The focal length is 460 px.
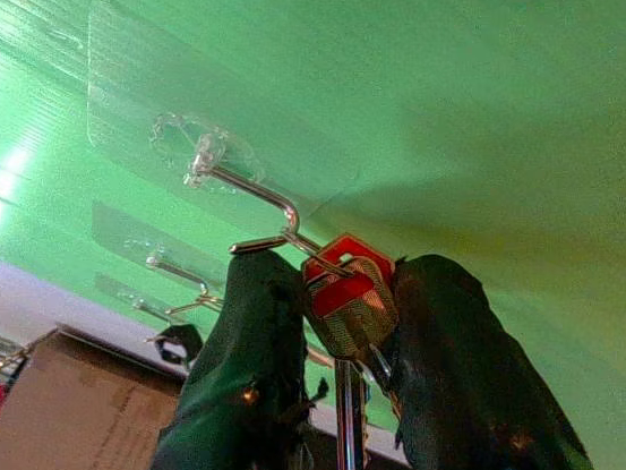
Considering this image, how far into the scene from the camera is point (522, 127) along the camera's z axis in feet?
0.245

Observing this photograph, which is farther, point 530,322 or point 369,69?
point 530,322

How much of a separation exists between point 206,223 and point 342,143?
7.4 cm

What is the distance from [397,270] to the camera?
0.330 ft

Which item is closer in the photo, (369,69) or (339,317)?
(369,69)

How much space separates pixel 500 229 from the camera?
0.100 metres

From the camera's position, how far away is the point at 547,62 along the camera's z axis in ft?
0.210

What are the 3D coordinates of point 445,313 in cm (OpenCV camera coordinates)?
(2.3, 1.3, 8.0)

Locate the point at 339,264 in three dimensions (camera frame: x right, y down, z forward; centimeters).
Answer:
(0.6, 0.7, 10.7)

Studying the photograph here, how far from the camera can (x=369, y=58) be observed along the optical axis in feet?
0.239

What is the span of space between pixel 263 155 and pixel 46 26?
0.052 m

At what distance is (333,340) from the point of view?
10.7 centimetres

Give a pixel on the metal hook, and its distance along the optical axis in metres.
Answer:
(255, 188), 0.116 metres

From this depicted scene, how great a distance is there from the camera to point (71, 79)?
106mm

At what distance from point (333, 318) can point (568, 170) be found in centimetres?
5.7

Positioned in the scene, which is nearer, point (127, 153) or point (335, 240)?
point (335, 240)

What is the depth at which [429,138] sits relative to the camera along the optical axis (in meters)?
0.084

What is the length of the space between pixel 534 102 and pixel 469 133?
0.012 meters
